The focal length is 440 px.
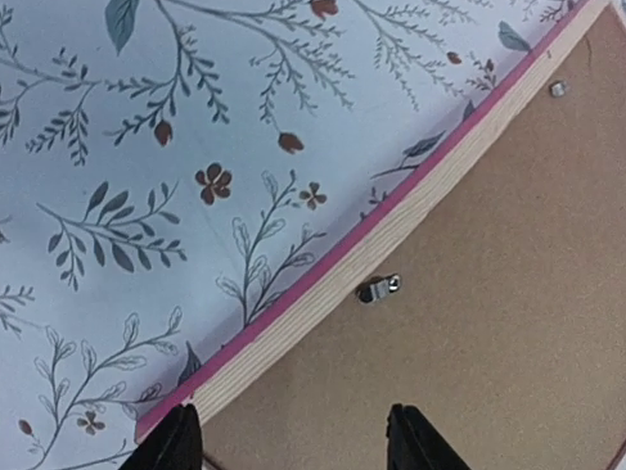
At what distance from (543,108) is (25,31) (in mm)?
281

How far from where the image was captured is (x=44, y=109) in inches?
6.26

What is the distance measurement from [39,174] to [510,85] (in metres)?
0.243

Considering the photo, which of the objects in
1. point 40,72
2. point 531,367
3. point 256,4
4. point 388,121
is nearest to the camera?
point 40,72

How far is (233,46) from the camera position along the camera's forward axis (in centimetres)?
18.5

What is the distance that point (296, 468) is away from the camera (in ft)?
0.624

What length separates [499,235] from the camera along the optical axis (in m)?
0.221

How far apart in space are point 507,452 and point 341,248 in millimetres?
175

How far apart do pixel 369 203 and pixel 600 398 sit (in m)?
0.241

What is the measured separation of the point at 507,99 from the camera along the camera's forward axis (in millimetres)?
214

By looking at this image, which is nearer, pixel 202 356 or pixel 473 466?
pixel 202 356

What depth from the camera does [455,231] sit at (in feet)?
0.694

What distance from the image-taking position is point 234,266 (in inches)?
7.46

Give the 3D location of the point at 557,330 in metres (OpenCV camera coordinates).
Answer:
(0.152, 0.061, 0.241)

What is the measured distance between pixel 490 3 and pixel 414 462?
264mm

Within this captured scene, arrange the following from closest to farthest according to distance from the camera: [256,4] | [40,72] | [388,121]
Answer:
[40,72]
[256,4]
[388,121]

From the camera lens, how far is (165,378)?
181mm

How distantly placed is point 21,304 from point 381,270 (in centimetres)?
16.2

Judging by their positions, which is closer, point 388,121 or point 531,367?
point 388,121

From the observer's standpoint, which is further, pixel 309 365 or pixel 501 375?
pixel 501 375

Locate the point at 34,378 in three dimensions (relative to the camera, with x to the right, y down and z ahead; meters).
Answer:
(-0.123, 0.066, 0.161)

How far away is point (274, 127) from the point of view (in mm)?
193

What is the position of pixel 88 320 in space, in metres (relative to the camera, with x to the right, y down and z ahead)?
(-0.096, 0.038, 0.169)
